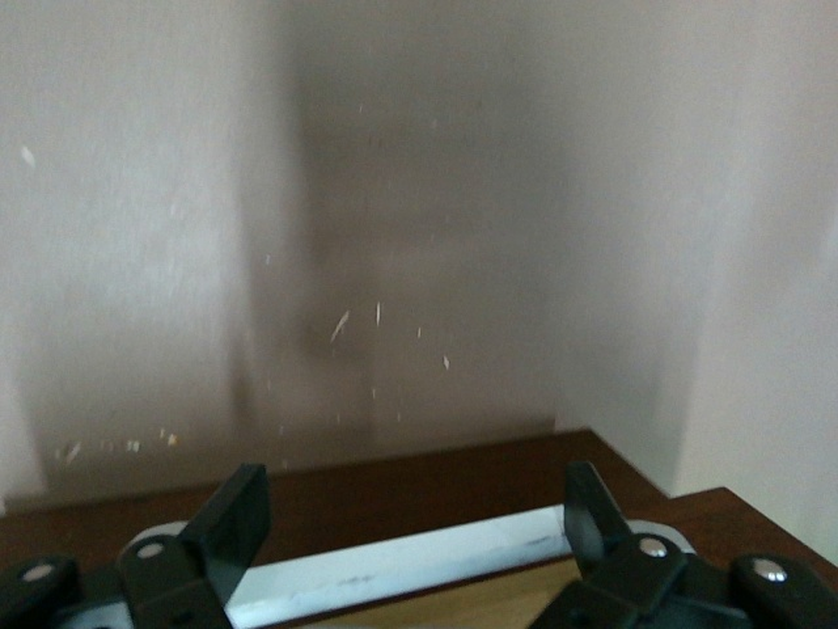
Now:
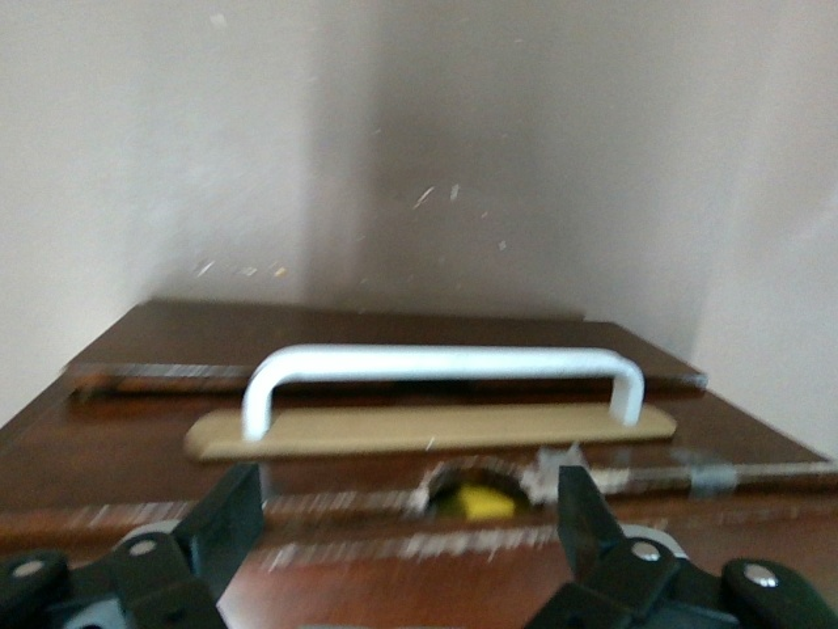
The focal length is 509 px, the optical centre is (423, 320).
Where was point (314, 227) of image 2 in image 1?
[207, 381]
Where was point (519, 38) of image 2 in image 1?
[437, 120]
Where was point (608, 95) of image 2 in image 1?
[556, 171]
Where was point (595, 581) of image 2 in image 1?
on the gripper
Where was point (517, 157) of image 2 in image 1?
[453, 260]
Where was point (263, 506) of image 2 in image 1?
on the gripper
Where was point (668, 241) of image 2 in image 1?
[644, 325]
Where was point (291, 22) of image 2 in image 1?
[133, 141]
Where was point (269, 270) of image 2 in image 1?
[156, 441]
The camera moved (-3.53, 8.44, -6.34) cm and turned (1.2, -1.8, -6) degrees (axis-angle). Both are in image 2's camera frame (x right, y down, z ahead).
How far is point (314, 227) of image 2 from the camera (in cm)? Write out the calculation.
In image 1: (207, 381)
Lens distortion: small
Corrected for the turn = (207, 381) rotated by (-1.2, 1.8, 6) degrees = (219, 369)
Parallax in y = 369 - 227 = 142 px
Pixels from centre = 369 - 320 = 49 px
Depth = (focal length × move down - pixels from centre × move ahead) / parallax = (509 × 8.44 - 49 × (-6.34)) / 142 = (4295.96 - (-310.66)) / 142 = 4606.62 / 142 = 32.4 cm
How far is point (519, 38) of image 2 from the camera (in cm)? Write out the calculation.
In image 1: (437, 120)
Lens distortion: small
Corrected for the turn = (437, 120) rotated by (-1.2, 1.8, 6) degrees = (473, 135)
Parallax in y = 135 - 38 = 97 px
Pixels from centre = 135 - 320 = -185 px
Depth = (focal length × move down - pixels from centre × move ahead) / parallax = (509 × 8.44 - (-185) × (-6.34)) / 97 = (4295.96 - 1172.9) / 97 = 3123.06 / 97 = 32.2 cm
